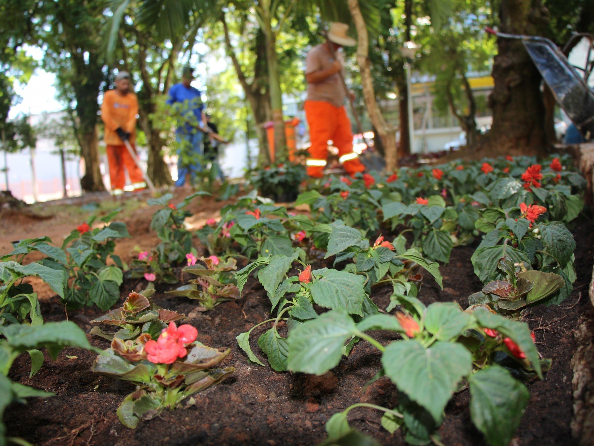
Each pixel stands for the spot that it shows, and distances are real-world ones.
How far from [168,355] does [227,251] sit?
4.53 feet

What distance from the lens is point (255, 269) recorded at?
7.15 feet

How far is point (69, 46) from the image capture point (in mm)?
9726

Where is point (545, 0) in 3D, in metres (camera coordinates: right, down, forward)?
(5.07, -4.55, 8.80)

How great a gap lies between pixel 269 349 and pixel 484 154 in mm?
6361

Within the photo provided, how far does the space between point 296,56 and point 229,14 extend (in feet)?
9.42

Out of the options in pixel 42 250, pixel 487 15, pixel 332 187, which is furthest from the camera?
pixel 487 15

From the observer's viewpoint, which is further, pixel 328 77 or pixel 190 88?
pixel 190 88

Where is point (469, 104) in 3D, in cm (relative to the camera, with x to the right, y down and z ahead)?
(491, -337, 1226)

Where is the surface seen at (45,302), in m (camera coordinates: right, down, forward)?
(-1.27, 0.40, 2.19)

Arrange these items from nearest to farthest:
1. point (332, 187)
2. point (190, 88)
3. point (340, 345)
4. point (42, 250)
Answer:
point (340, 345), point (42, 250), point (332, 187), point (190, 88)

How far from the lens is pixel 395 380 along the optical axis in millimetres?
819

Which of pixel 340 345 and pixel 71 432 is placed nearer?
pixel 340 345

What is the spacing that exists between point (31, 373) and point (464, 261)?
208 cm

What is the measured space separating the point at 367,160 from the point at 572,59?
15.4 metres

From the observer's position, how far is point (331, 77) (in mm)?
5616

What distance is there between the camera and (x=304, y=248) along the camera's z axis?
7.75ft

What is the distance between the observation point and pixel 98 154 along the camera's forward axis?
11.8 m

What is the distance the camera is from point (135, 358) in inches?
48.5

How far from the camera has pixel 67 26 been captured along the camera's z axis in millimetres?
9286

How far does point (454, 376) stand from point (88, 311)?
1871 millimetres

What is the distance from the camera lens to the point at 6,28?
347 inches

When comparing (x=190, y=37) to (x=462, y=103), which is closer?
(x=190, y=37)
